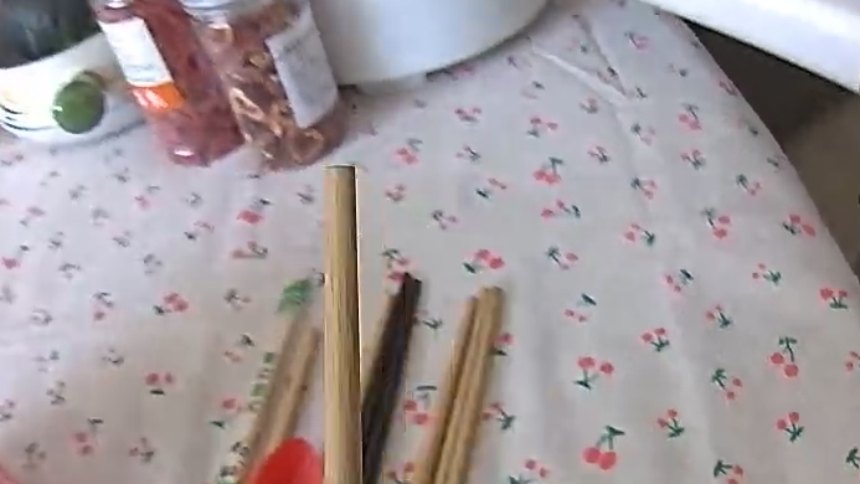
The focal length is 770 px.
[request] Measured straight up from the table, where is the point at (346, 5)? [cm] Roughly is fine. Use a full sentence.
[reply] Measured up from the table, the point at (346, 5) is at 7 cm.
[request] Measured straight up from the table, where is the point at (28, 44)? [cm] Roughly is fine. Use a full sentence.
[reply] The point at (28, 44) is 8 cm above the table.
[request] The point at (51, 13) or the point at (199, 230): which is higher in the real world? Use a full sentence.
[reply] The one that's higher is the point at (51, 13).
